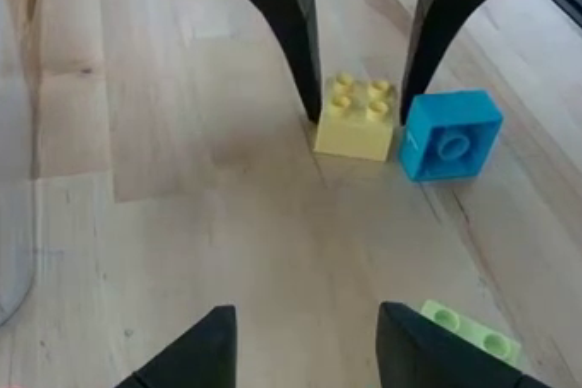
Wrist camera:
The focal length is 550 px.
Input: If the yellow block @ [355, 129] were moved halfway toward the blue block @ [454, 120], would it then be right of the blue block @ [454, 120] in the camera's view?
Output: No.
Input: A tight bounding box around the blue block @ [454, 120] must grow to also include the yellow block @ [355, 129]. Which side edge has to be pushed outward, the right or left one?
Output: Left.
